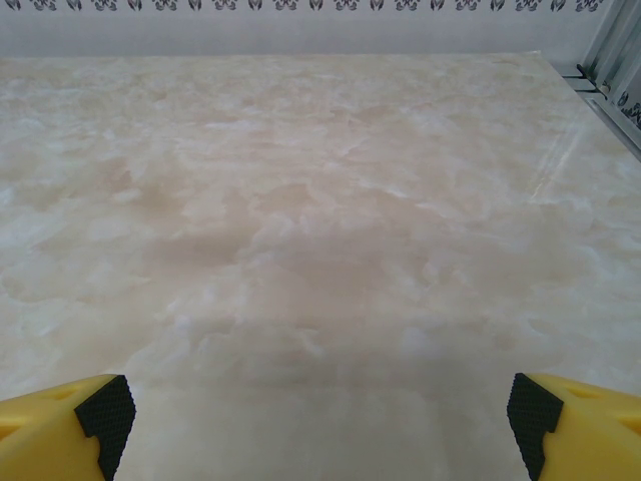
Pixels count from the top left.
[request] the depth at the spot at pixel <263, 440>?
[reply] 15.8 centimetres
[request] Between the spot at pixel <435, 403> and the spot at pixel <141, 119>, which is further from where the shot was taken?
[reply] the spot at pixel <141, 119>
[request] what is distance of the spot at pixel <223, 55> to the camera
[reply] 40.5 centimetres
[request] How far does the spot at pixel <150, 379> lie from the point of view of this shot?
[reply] 17.5 centimetres
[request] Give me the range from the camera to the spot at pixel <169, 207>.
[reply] 24.9 centimetres
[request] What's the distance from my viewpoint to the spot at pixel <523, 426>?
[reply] 8.8 centimetres
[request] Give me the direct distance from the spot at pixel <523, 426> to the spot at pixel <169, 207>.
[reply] 22.4 centimetres
